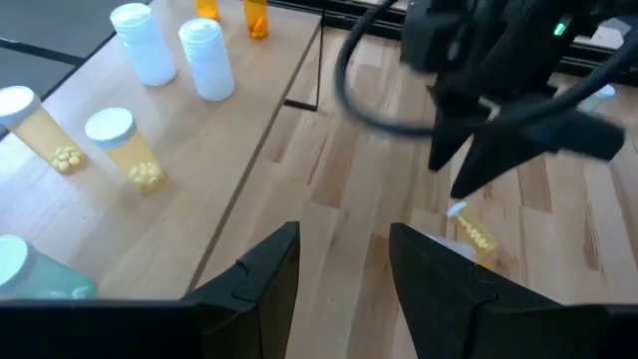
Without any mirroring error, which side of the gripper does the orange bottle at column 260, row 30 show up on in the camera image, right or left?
Left.
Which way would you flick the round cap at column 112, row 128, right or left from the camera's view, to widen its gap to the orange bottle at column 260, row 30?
Left.
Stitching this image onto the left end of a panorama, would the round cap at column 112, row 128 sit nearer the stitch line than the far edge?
No.
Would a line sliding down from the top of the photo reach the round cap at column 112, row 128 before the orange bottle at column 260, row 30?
No.
